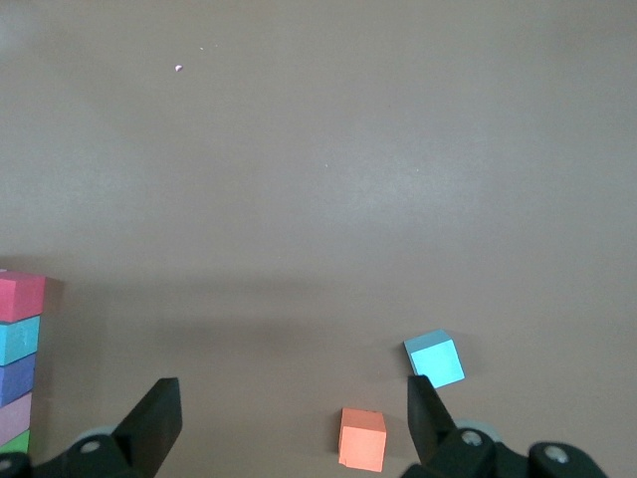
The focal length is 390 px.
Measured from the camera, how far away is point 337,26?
57.4 cm

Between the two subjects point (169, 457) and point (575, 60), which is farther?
point (169, 457)

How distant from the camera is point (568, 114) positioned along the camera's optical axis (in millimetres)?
568

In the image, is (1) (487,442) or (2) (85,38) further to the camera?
(2) (85,38)

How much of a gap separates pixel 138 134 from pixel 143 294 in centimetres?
24.8

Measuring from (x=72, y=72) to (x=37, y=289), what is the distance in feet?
1.121

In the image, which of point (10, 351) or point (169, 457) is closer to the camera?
point (10, 351)

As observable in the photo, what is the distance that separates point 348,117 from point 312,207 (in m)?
0.147

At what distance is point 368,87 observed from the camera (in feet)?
1.892

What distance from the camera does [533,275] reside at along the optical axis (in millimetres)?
581

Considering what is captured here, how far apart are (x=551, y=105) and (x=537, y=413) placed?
470mm

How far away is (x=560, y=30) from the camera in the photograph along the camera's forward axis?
0.563 m

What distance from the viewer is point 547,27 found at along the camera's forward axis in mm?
563

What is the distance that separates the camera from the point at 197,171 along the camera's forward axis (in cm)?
59.1

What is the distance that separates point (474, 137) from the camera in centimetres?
57.5

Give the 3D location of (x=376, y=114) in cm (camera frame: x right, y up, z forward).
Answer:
(8.4, 19.0, 57.8)

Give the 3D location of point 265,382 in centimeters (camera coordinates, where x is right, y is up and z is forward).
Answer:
(-8.7, -22.3, 60.2)

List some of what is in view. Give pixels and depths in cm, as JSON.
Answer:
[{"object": "orange block", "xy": [363, 438], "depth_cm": 54.7}]
